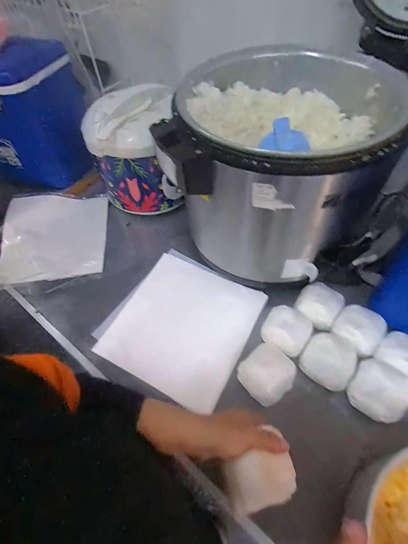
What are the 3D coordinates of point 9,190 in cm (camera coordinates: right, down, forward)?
(-53.7, -22.6, 75.2)

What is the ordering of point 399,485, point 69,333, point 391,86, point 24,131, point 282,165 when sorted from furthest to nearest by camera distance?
point 24,131
point 69,333
point 391,86
point 399,485
point 282,165

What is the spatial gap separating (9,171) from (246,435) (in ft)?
2.730

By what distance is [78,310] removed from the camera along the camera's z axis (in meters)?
0.592

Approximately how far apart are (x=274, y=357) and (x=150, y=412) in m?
0.218

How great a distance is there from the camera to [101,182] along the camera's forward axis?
748 millimetres

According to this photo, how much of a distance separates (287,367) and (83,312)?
16.78 inches

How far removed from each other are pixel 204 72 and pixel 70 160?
38.1cm

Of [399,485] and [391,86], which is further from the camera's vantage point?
[391,86]

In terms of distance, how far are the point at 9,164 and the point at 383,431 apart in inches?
39.11

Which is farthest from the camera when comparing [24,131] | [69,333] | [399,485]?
[24,131]

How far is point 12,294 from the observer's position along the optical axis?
1.977 feet

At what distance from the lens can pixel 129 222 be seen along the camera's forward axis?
28.71 inches

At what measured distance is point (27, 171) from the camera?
728 millimetres

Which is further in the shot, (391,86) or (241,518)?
(391,86)

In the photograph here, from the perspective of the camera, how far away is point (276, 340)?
19.06 inches

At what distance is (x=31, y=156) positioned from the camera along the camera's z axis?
693mm

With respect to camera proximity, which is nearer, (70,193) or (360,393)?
(360,393)

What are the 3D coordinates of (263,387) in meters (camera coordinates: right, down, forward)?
(0.098, 0.190, 0.445)

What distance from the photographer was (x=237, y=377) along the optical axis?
464 millimetres

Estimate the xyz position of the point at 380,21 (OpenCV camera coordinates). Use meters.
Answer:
(0.298, -0.424, 0.459)

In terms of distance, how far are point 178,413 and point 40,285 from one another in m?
0.460

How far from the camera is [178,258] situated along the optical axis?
0.652 metres
